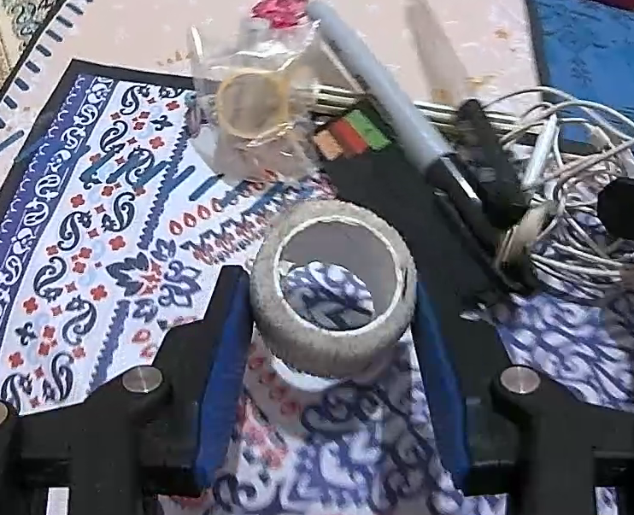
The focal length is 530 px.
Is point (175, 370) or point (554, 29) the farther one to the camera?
point (554, 29)

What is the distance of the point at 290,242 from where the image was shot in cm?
11.7

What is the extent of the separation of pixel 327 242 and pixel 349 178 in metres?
0.050

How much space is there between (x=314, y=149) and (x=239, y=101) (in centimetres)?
3.0

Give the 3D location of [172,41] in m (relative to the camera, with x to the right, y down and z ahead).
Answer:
(-0.061, -0.087, 0.197)

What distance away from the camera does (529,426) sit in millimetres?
72

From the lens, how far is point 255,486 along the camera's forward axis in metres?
0.128

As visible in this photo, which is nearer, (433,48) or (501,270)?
(501,270)

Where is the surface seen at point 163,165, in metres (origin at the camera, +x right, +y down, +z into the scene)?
(-0.052, -0.030, 0.171)

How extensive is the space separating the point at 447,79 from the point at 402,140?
0.054 metres

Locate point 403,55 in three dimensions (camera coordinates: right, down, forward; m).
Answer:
(0.035, -0.081, 0.200)

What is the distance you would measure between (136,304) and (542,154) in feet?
0.439

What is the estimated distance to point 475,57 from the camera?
8.00 inches

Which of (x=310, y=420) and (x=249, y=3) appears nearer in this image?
(x=310, y=420)

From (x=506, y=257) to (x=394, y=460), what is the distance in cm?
6.6

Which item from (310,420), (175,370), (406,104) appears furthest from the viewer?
(406,104)

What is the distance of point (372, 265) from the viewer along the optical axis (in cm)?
12.3

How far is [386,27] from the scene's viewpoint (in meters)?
0.207

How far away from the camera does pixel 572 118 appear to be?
0.189m

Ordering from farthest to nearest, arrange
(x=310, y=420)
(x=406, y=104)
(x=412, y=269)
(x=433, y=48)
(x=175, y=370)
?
(x=433, y=48) → (x=406, y=104) → (x=310, y=420) → (x=412, y=269) → (x=175, y=370)

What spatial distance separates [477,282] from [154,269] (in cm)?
9.7

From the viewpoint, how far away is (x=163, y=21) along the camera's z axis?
7.99 inches

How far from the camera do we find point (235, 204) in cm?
16.6
